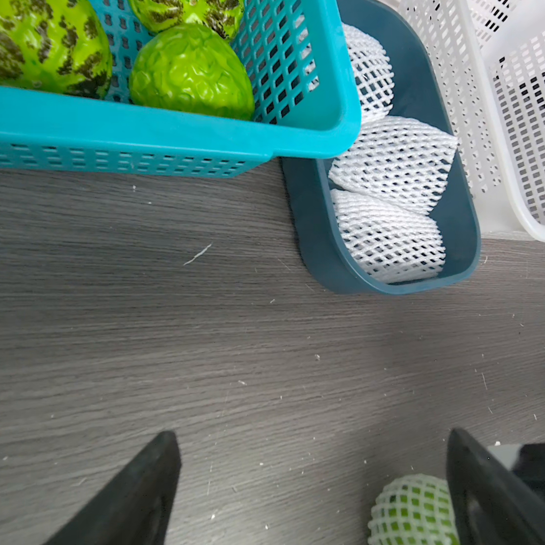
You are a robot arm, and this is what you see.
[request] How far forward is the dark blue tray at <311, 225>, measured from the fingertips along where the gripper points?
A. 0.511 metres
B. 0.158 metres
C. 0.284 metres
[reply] B.
